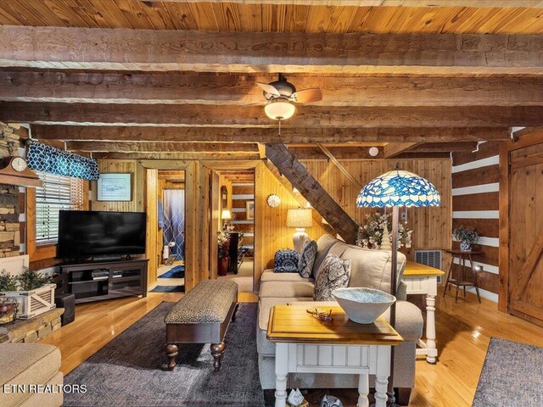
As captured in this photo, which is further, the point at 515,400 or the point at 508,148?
the point at 508,148

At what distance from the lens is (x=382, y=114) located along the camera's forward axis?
3459 mm

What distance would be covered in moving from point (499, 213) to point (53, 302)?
621 cm

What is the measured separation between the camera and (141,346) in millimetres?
3182

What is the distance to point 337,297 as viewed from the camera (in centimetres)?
178

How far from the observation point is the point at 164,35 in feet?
6.89

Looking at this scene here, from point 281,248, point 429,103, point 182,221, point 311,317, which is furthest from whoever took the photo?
point 182,221

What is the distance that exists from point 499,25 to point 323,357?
96.1 inches

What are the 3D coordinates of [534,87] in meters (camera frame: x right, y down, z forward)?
(2.52, -1.11, 2.91)

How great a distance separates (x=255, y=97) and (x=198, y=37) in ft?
2.80

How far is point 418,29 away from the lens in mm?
2084

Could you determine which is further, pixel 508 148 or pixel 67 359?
pixel 508 148

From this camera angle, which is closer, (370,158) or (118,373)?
(118,373)

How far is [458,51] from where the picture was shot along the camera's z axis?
2129 mm

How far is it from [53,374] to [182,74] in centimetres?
255

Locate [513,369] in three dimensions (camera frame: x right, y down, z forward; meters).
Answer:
(2.21, 1.51, 2.77)

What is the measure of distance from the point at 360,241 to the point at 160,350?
2.71 meters

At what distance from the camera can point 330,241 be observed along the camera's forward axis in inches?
168

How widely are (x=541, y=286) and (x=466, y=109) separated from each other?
251 centimetres

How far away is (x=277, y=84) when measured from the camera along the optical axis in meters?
2.43

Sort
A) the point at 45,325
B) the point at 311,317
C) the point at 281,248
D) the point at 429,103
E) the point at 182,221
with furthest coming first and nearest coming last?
the point at 182,221, the point at 281,248, the point at 45,325, the point at 429,103, the point at 311,317

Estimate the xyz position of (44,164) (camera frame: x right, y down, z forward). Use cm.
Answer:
(-313, -53, 419)

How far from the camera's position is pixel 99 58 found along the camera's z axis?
209 cm
